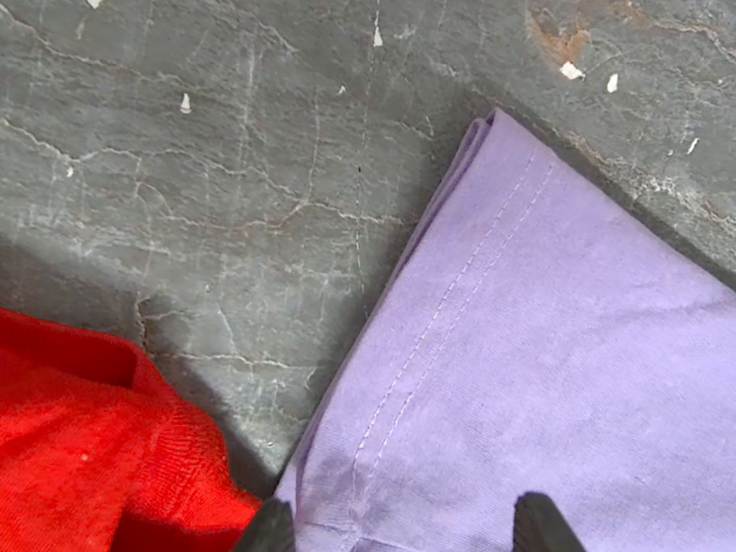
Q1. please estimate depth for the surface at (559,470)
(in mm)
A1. approx. 182 mm

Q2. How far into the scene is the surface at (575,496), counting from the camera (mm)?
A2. approx. 185 mm

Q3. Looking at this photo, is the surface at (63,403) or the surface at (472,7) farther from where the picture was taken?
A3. the surface at (472,7)

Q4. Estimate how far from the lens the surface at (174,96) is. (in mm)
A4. approx. 148 mm

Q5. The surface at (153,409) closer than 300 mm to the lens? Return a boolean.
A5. true

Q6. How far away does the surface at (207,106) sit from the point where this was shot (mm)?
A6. approx. 150 mm

